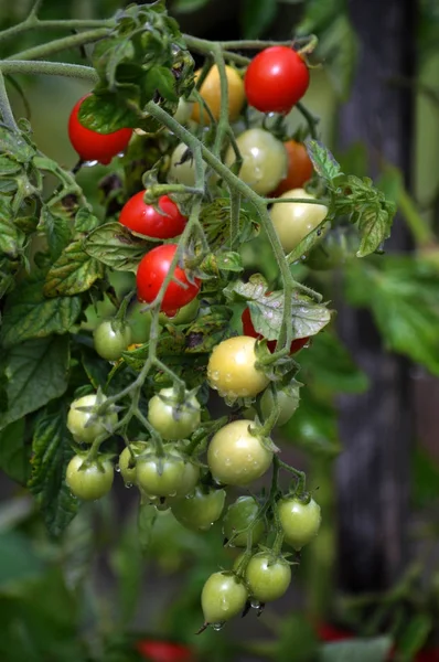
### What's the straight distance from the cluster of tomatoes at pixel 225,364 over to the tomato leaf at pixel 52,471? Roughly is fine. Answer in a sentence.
I'd say 12 centimetres.

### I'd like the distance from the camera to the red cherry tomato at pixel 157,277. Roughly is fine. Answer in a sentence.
I'd estimate 56 centimetres.

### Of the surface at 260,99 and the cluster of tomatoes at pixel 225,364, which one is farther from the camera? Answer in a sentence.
The surface at 260,99, it's more distant.

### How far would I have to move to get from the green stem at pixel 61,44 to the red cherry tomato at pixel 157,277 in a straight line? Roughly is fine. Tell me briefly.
Straight line: 13 centimetres.

